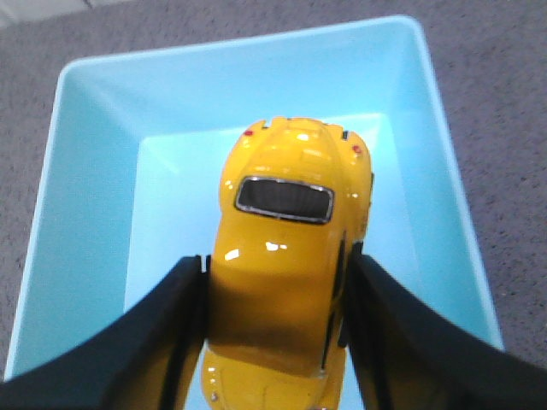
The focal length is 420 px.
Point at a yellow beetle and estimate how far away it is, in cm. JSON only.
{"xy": [297, 179], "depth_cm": 11.3}
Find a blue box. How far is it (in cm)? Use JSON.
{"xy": [147, 124], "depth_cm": 35.3}
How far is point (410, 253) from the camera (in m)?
0.305
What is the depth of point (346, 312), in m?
0.115
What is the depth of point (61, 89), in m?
0.283
